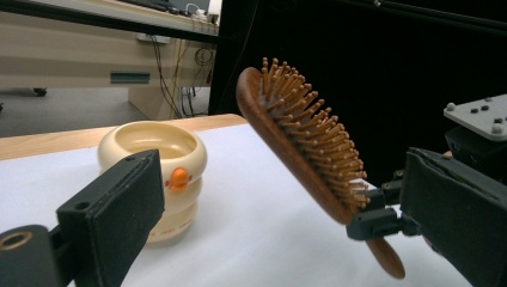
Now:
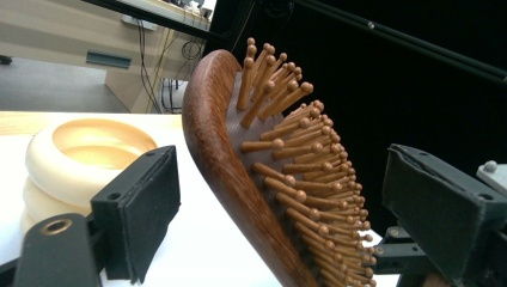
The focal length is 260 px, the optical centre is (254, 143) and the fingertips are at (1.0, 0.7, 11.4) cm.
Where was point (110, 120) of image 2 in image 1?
[154, 122]
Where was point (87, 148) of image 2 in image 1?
[140, 148]
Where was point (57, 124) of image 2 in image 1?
[117, 130]
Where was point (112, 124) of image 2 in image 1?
[156, 127]
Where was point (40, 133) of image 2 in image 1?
[104, 138]
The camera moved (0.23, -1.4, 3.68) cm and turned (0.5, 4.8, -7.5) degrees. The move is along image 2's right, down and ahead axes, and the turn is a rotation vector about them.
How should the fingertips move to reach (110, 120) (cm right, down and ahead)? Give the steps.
Same point in image 1: (154, 122)
Lens distortion: small
Corrected for the turn = (154, 122) rotated by (-0.5, -4.8, 7.5) degrees = (132, 109)
Parallax in x = 132 - 110 = 22 px
Pixels from centre = 132 - 254 = -122 px
Depth = (focal length * move right - pixels from centre * move ahead) / parallax = (260 * 0.23 - (-122) * 3.68) / 22 = (59.8 - (-448.96)) / 22 = 508.76 / 22 = 23.1 cm
Right of the camera = (x - centre x) * depth / focal length = (110 - 254) * 23.1 / 260 = -12.8 cm
Down from the camera = (y - centre y) * depth / focal length = (120 - 143) * 23.1 / 260 = -2.0 cm
From the fingertips = (right, down, depth) - fingertips = (-12.8, -2.0, 23.1) - (1.0, 0.7, 11.4) = (-13.8, -2.7, 11.7) cm
Between the fingers? no
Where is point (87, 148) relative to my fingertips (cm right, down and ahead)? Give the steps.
Same point in image 1: (140, 148)
Lens distortion: small
Corrected for the turn = (140, 148) rotated by (-0.5, -4.8, 7.5) degrees = (113, 134)
Parallax in x = 113 - 87 = 26 px
Pixels from centre = 113 - 254 = -141 px
Depth = (focal length * move right - pixels from centre * move ahead) / parallax = (260 * 0.23 - (-141) * 3.68) / 26 = (59.8 - (-518.88)) / 26 = 578.68 / 26 = 22.3 cm
Right of the camera = (x - centre x) * depth / focal length = (87 - 254) * 22.3 / 260 = -14.3 cm
Down from the camera = (y - centre y) * depth / focal length = (148 - 143) * 22.3 / 260 = 0.4 cm
From the fingertips = (right, down, depth) - fingertips = (-14.3, 0.4, 22.3) - (1.0, 0.7, 11.4) = (-15.3, -0.3, 10.9) cm
Between the fingers? no
